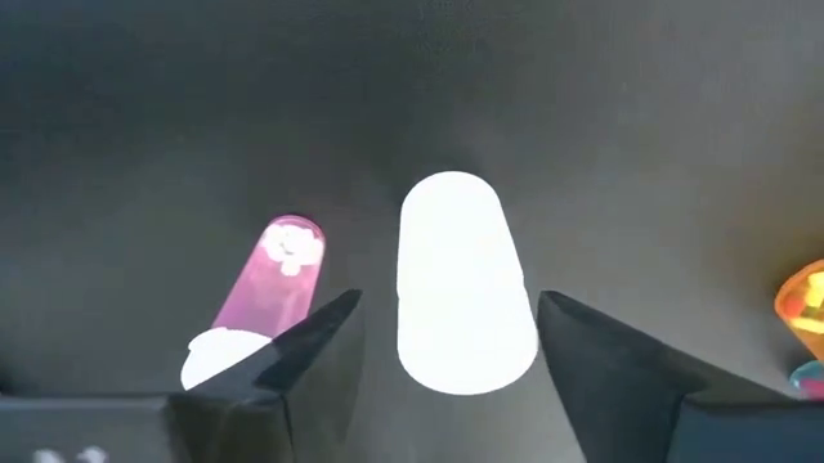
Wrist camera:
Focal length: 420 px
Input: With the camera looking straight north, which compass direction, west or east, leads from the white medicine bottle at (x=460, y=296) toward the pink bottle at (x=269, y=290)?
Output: west
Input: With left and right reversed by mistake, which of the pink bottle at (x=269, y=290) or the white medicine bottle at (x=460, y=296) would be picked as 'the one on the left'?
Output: the white medicine bottle
